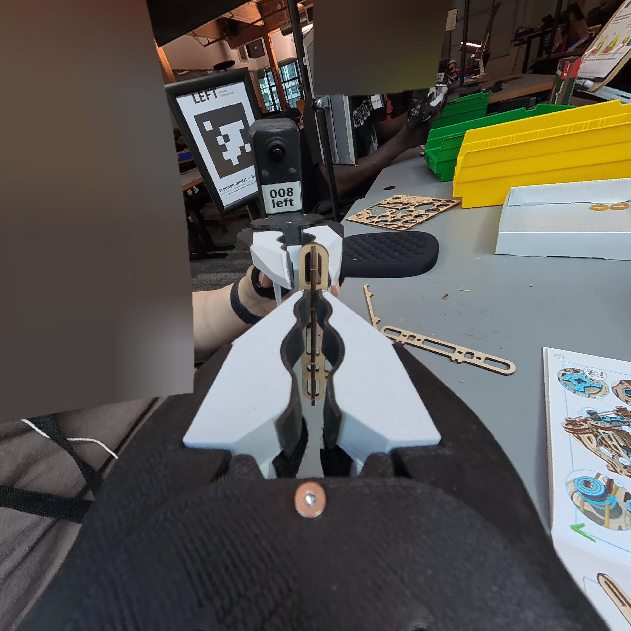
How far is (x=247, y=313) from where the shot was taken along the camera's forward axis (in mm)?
347

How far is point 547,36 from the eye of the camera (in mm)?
4134

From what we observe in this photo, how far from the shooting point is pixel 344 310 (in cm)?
11.4

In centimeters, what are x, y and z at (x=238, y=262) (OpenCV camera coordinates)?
(-71.5, -48.7, 244.4)

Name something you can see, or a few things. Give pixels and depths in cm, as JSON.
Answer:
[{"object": "assembly", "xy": [312, 358], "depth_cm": 16.1}, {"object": "thin strip", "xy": [370, 307], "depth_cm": 34.9}, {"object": "punched wooden sheet", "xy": [403, 211], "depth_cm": 58.3}, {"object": "loose slotted bar", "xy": [447, 351], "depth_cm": 26.9}, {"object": "white box", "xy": [563, 222], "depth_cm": 39.9}]

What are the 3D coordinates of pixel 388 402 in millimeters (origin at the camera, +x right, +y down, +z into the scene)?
(20, 24, 74)

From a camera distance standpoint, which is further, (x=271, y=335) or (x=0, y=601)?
(x=0, y=601)

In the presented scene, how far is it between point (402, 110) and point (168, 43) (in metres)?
5.859

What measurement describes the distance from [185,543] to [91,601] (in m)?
0.013

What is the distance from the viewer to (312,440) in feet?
0.756

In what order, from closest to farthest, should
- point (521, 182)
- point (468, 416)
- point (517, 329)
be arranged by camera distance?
point (468, 416), point (517, 329), point (521, 182)

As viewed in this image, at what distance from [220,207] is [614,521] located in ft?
2.942

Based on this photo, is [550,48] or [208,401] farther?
[550,48]

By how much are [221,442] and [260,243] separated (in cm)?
16.2

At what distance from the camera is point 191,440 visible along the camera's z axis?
6.5 centimetres

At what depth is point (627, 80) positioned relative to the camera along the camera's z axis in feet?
2.852

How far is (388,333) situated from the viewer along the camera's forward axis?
12.19 inches

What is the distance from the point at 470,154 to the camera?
0.454m
